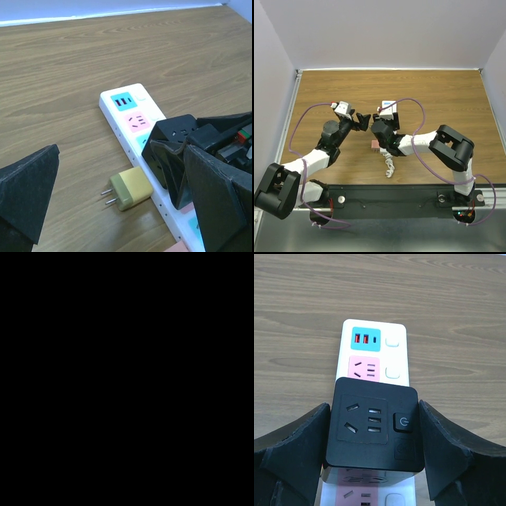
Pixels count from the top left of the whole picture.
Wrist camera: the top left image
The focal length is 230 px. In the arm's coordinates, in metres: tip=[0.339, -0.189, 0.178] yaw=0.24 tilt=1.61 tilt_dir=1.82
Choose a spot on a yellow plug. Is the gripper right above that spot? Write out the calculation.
Yellow plug: pixel (130, 189)
Spot straight below the gripper: (100, 228)
Error right in the image ~ 0.030 m
Error up in the image ~ 0.040 m
Image right, in the arm's axes = (cos(yaw), sin(yaw)) = (cos(0.24), sin(0.24)) = (0.971, 0.238)
Image up, in the arm's axes = (-sin(yaw), cos(yaw)) = (-0.238, 0.971)
Move = error right * image right + error up * image up = 0.030 * (0.971, 0.238) + 0.040 * (-0.238, 0.971) = (0.020, 0.046) m
Goal = tip + move = (0.339, -0.189) + (0.020, 0.046) = (0.359, -0.143) m
Distance to move = sqrt(0.020**2 + 0.046**2) = 0.050 m
Lined up (within 0.02 m)? 0.050 >= 0.02, so no
